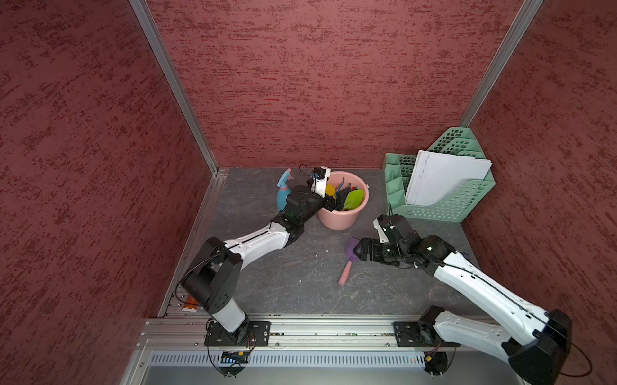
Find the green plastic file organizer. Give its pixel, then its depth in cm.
(458, 200), 92.8 cm
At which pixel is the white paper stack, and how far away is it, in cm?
(432, 173), 92.8 cm
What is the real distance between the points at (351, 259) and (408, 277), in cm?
22.2
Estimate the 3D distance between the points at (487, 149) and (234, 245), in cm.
99.2
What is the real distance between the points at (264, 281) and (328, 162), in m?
0.67
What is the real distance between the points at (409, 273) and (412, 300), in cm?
9.8
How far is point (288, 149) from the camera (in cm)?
117.3
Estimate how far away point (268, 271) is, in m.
0.89
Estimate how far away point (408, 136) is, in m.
1.11
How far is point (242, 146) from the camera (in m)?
1.16
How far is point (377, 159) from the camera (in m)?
1.22
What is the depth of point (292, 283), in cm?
85.9
